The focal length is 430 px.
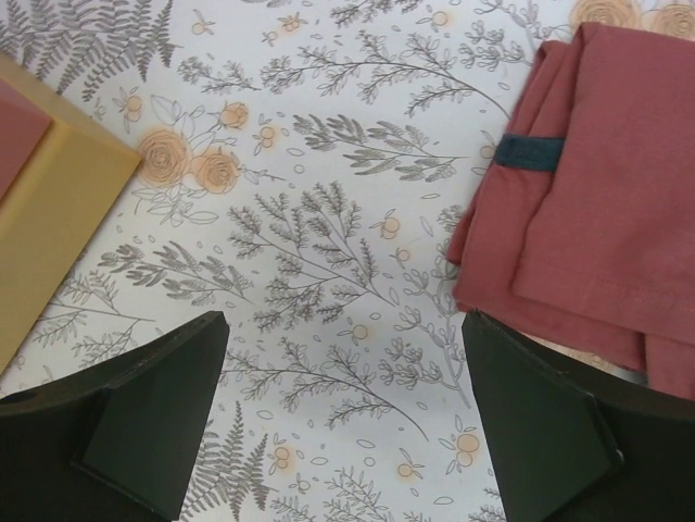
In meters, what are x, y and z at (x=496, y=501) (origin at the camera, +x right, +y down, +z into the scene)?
(0.090, 0.143, 0.257)

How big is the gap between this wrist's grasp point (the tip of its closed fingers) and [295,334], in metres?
0.130

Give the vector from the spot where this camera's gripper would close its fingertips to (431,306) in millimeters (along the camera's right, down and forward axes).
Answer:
(53, 6, 114)

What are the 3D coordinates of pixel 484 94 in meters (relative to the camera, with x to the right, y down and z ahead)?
(0.084, -0.106, 0.261)

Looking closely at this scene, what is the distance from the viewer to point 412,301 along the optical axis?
0.265 metres

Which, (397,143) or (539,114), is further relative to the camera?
(397,143)

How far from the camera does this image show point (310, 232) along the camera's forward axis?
0.273 metres

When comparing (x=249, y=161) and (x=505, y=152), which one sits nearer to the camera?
(x=505, y=152)

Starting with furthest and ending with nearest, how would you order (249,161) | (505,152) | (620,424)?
(249,161) → (505,152) → (620,424)

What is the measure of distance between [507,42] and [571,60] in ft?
0.137

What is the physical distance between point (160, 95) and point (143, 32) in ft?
0.152

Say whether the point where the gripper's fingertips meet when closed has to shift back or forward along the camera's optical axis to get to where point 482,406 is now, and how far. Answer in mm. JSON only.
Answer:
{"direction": "back", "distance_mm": 19}

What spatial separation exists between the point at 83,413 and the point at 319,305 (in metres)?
0.203

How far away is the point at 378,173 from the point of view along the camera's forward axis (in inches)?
10.57

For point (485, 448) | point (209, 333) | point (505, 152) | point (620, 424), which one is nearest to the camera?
point (620, 424)

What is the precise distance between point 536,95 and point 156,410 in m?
0.250

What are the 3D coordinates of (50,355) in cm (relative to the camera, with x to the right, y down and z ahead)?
(-20.7, 6.2, 29.3)

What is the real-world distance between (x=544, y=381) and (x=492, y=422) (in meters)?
0.039

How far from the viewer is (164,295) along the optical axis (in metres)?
0.284

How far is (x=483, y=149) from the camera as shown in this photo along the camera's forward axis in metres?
0.261

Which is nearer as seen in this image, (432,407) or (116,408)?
(116,408)

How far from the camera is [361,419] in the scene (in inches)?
10.52

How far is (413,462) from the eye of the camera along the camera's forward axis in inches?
10.35

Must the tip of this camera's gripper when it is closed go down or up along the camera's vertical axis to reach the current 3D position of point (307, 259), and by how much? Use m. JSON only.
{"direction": "up", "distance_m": 0.023}

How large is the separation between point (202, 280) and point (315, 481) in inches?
5.85

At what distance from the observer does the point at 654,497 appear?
6.0cm

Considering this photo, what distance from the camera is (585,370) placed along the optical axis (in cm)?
9.2
